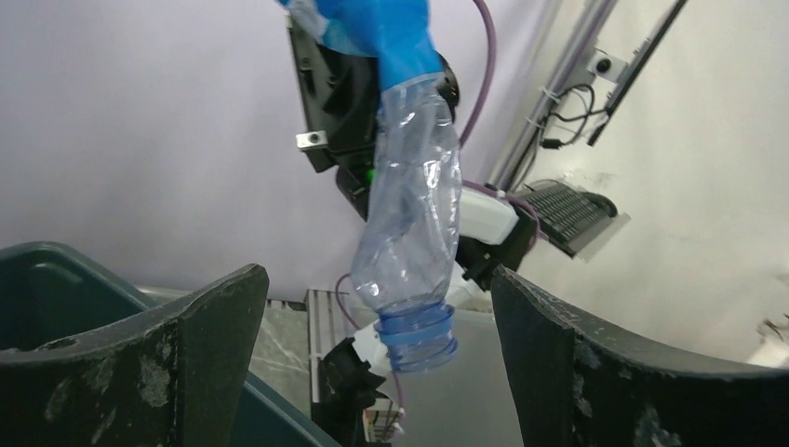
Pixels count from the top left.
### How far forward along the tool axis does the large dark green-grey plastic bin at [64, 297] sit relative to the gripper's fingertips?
About 2.9 in

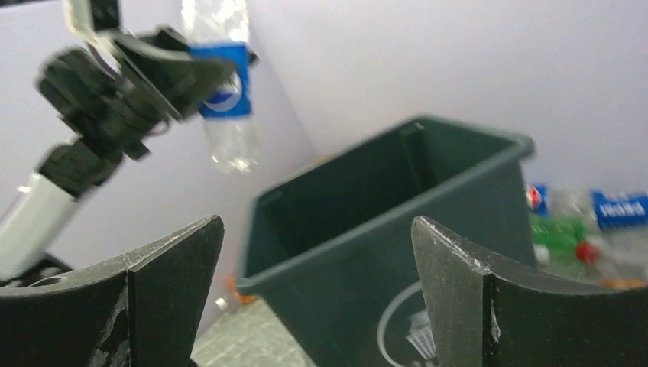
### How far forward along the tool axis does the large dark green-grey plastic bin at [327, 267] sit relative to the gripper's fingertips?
About 2.1 in

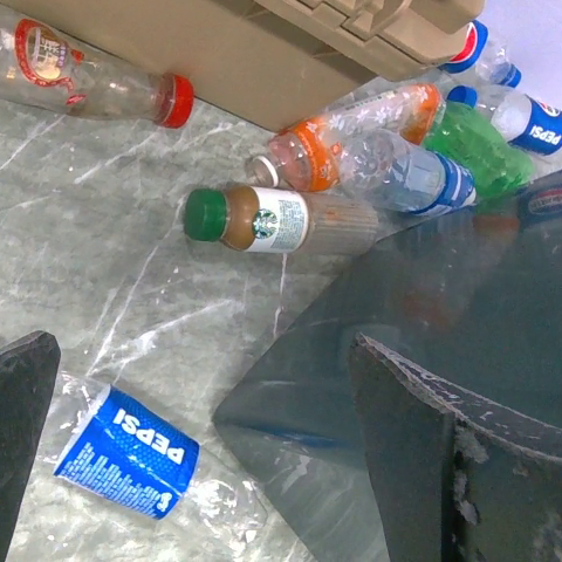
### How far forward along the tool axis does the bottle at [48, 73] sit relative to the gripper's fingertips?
About 9.0 in

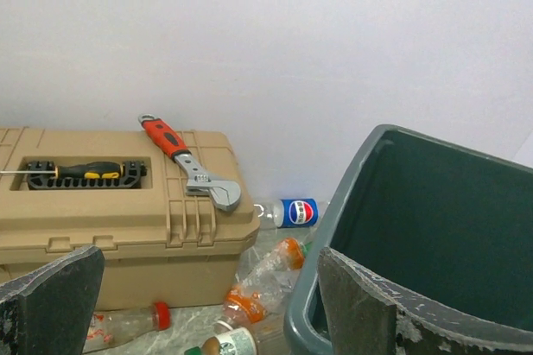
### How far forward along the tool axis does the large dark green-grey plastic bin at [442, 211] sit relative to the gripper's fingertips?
About 7.2 in

